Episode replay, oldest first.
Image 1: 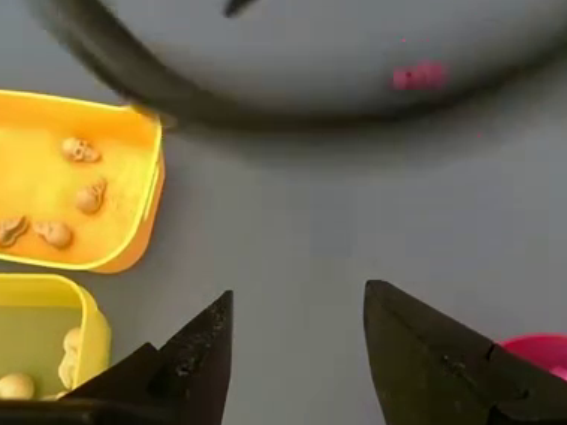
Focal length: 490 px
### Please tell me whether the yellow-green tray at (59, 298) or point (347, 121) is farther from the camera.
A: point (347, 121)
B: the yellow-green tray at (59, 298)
A: point (347, 121)

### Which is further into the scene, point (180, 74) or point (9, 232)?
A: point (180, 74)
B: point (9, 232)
A: point (180, 74)

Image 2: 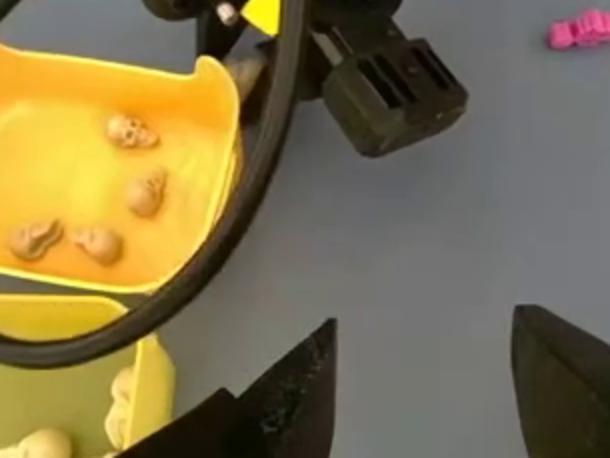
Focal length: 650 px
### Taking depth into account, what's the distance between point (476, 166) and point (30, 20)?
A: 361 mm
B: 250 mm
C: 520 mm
B: 250 mm

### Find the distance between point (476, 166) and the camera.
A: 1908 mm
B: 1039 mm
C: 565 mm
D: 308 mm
D: 308 mm

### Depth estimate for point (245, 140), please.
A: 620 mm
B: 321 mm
B: 321 mm

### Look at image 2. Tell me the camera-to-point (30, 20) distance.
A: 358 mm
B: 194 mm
A: 358 mm

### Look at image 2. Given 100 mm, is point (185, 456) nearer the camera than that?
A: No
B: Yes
B: Yes

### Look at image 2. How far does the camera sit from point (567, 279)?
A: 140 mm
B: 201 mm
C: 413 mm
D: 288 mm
D: 288 mm

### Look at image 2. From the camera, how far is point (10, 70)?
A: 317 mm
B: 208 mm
A: 317 mm

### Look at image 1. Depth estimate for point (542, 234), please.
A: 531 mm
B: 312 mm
B: 312 mm

